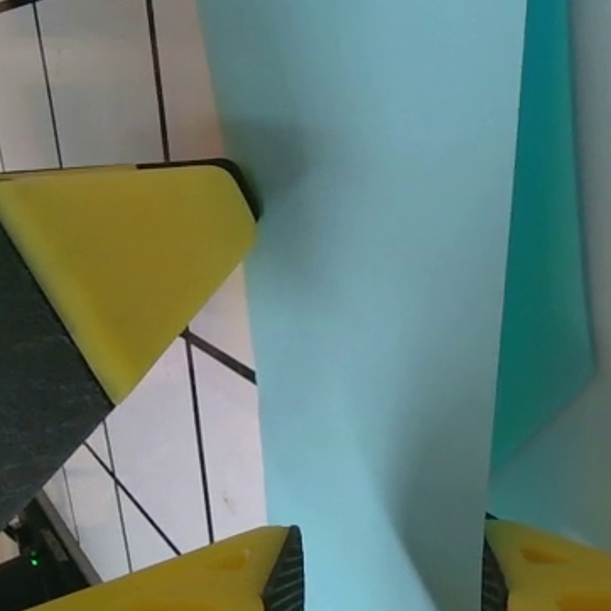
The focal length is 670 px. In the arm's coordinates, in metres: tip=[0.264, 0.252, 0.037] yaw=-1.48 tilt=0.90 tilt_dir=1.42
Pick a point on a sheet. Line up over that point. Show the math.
Sheet: pixel (370, 152)
Going straight down, the gripper lands at: (488, 501)
Error right in the image ≈ -0.028 m
Error up in the image ≈ 0.054 m
Image right, in the arm's axes = (cos(yaw), sin(yaw)) = (cos(-1.48), sin(-1.48)) = (0.091, -0.996)
Image up, in the arm's axes = (-sin(yaw), cos(yaw)) = (0.996, 0.091)
Move = error right × image right + error up × image up = -0.028 × (0.091, -0.996) + 0.054 × (0.996, 0.091) = (0.051, 0.033) m
Goal = tip + move = (0.264, 0.252) + (0.051, 0.033) = (0.315, 0.285) m
Distance to move = √(0.051² + 0.033²) = 0.061 m
Lined up before moving (within 0.02 m)? 0.061 ≥ 0.02, so no
